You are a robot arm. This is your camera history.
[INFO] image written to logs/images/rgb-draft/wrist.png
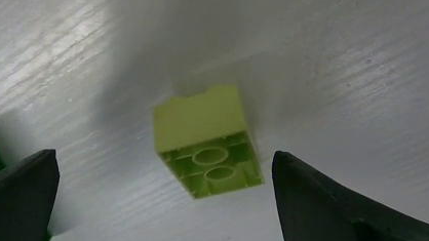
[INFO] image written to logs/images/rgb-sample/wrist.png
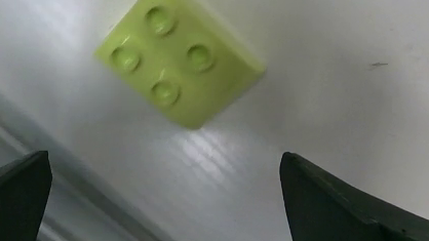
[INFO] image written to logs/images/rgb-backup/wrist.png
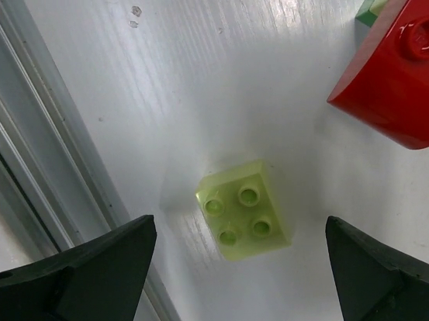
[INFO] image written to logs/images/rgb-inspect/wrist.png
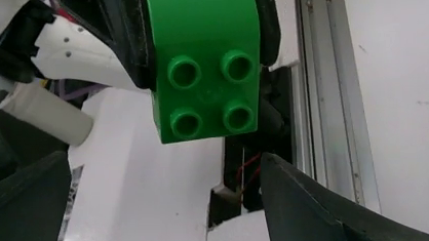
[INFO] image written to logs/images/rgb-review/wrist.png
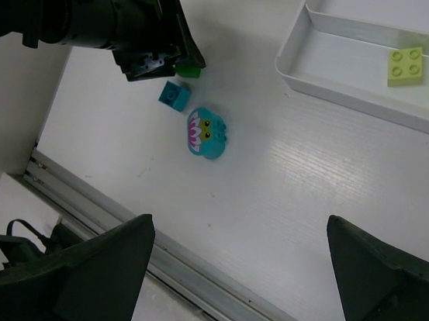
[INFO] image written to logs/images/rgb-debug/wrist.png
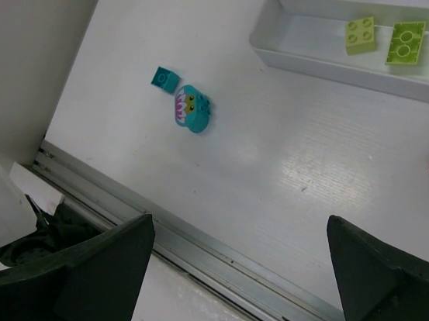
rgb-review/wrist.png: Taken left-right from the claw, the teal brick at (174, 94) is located 0.102 meters left.
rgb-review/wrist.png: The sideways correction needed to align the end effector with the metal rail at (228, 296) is 0.024 meters left.
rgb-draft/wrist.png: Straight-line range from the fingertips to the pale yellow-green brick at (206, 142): 0.021 meters.
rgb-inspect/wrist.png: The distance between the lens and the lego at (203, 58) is 0.114 meters.
